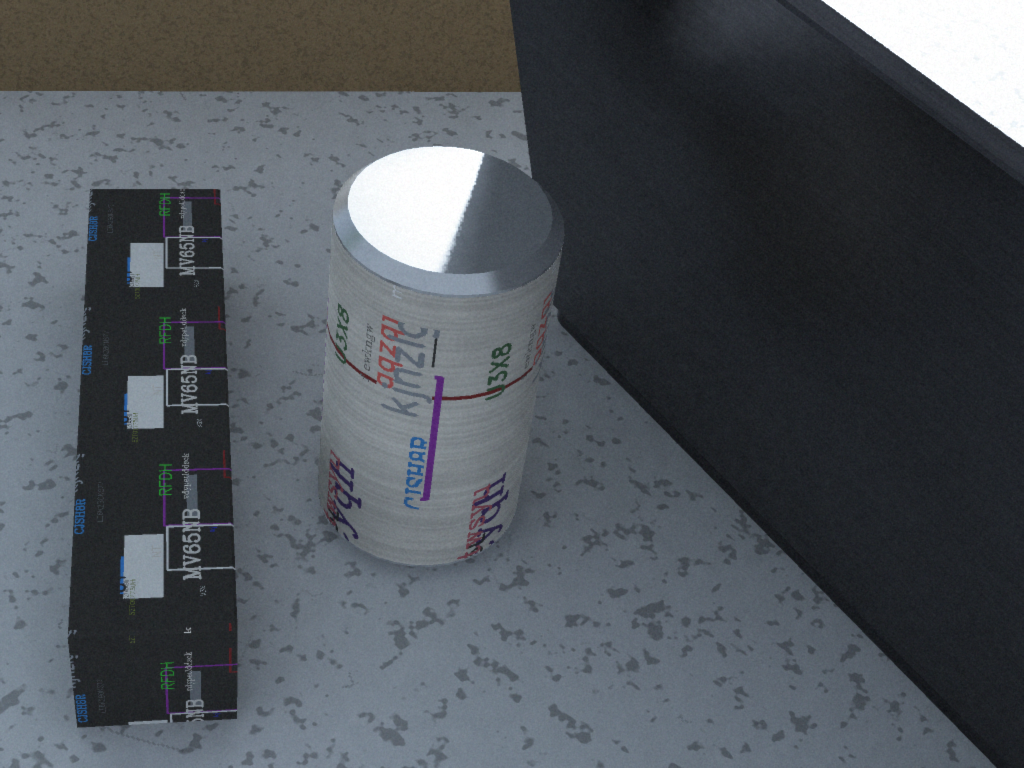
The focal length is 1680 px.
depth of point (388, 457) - 50 cm.
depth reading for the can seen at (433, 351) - 47 cm.
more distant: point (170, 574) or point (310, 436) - Point (310, 436).
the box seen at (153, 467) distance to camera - 50 cm.
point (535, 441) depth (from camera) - 58 cm.
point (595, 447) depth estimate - 58 cm.
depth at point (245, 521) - 54 cm.
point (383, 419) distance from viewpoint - 49 cm.
